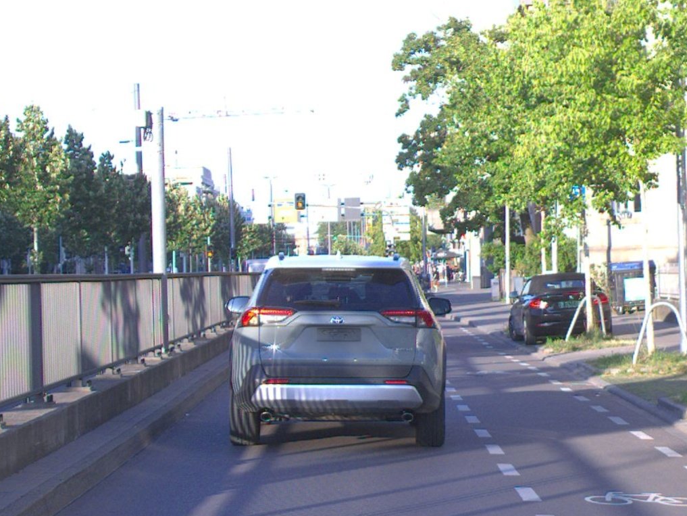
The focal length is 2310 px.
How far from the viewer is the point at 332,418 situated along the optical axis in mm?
18819

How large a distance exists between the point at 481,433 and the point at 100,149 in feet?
191

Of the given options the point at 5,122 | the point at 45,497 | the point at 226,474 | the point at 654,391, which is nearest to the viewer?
the point at 45,497

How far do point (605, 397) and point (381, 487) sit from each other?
12067mm

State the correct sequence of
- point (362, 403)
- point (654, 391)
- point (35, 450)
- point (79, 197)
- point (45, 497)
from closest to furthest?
point (45, 497), point (35, 450), point (362, 403), point (654, 391), point (79, 197)

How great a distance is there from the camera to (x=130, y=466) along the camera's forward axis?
17163 mm

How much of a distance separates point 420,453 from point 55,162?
165ft

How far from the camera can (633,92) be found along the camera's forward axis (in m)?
34.1

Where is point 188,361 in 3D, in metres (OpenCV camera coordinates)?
(-1.81, 1.20, 27.12)

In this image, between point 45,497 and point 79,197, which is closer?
point 45,497

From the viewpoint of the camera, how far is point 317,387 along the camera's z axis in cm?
1867

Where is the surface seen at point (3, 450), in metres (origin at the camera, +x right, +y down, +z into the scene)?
(-2.07, 1.16, 14.09)

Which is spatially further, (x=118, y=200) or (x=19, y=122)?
(x=118, y=200)

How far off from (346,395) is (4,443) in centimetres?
482

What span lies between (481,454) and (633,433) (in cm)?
293

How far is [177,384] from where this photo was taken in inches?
1010

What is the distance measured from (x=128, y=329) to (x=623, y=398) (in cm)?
765

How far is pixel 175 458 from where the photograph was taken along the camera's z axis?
1865 centimetres

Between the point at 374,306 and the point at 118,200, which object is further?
the point at 118,200

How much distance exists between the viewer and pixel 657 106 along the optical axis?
33035mm

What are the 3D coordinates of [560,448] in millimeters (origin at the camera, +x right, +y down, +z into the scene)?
(1892, 1647, 20158)

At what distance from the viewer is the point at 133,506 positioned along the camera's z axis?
14925 millimetres

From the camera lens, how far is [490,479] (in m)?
17.0
